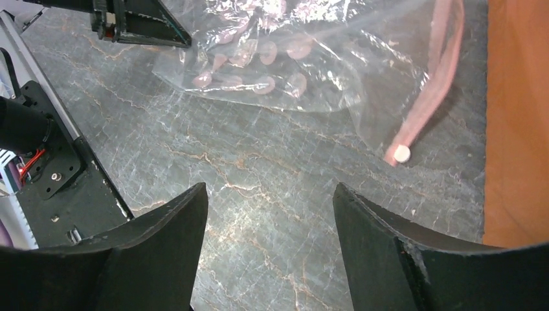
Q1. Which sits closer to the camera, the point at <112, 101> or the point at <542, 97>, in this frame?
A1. the point at <542, 97>

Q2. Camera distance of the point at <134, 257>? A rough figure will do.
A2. 7 centimeters

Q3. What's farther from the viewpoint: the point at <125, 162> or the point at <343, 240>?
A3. the point at <125, 162>

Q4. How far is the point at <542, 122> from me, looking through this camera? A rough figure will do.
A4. 16 centimeters

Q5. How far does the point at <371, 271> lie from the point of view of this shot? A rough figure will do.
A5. 9 centimeters

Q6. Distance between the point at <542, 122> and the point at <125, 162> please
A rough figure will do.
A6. 39 centimeters

